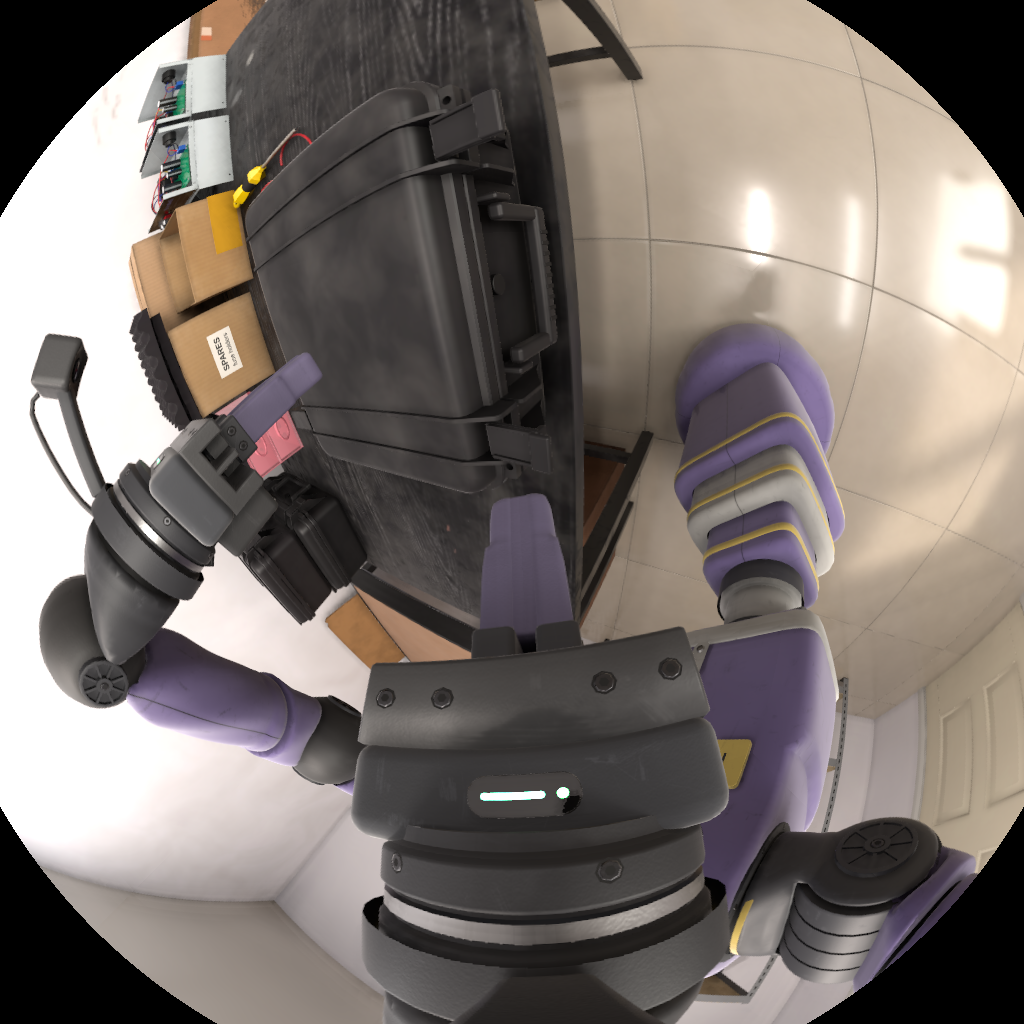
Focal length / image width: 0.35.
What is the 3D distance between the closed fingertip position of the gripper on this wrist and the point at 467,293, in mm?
128

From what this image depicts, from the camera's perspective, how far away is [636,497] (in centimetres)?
124.1

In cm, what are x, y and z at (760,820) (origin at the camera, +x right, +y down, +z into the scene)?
(14.9, 18.5, 11.7)

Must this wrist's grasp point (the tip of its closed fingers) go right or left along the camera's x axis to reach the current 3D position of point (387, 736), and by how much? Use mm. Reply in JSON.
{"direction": "left", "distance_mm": 28}

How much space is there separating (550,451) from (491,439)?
0.04 metres

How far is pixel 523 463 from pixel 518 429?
0.02 metres

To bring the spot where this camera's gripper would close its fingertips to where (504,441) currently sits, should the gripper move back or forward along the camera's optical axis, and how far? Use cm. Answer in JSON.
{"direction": "forward", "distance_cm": 7.7}

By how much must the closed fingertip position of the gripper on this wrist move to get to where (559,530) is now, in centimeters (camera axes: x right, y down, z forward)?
(5.1, 2.1, 27.7)

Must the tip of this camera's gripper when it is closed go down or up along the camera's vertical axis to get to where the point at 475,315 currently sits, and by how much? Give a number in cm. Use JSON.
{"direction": "up", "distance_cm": 10.9}

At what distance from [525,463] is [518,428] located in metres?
0.02

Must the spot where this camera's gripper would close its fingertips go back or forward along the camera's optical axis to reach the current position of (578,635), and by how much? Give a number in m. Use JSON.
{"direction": "back", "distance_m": 0.052}

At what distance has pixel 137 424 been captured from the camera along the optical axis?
45.9 cm

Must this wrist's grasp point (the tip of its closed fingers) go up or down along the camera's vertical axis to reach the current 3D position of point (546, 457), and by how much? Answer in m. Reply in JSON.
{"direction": "up", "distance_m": 0.030}

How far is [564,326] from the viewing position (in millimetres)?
250

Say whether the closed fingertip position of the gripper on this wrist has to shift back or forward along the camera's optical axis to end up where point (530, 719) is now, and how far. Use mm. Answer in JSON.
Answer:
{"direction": "back", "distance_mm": 73}

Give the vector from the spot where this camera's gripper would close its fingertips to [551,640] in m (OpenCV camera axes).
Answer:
(0.005, 0.029, -0.052)

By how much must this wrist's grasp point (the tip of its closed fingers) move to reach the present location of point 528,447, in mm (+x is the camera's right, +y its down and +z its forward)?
(6, -37, 70)

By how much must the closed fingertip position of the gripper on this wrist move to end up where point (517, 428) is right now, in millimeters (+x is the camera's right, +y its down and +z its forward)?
(-1, -47, 66)

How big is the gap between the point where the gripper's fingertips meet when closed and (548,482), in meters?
0.24

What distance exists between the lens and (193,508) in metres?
0.10
